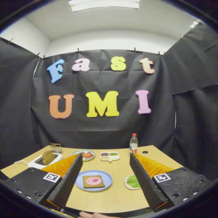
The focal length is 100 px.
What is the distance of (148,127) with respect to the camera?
1.049 meters

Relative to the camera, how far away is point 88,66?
1056 mm

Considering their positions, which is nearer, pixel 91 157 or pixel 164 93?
pixel 91 157

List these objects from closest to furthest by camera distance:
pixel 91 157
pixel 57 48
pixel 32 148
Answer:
pixel 91 157 < pixel 32 148 < pixel 57 48

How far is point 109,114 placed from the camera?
40.87 inches

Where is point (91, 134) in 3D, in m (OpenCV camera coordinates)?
(-0.191, 0.306, 0.991)

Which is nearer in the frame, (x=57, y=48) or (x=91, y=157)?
(x=91, y=157)

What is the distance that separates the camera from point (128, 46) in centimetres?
110.3

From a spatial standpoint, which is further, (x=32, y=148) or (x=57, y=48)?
(x=57, y=48)

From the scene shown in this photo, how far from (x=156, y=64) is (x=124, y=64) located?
1.507 feet

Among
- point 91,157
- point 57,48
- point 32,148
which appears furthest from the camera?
point 57,48

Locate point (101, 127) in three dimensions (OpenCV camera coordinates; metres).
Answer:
(-0.082, 0.225, 1.012)

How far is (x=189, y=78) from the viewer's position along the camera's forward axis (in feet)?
2.298

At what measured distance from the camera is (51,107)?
3.229 ft

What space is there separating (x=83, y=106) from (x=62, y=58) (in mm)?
846

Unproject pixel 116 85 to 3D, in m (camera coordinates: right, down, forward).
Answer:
(0.089, -0.302, 1.066)

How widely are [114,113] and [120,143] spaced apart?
0.382 metres

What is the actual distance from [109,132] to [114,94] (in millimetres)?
467

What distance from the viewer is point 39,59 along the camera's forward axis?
0.985 meters

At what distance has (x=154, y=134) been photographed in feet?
3.373

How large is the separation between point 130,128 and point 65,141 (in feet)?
2.435

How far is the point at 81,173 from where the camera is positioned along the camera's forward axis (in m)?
0.422

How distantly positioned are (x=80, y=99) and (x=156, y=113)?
886mm
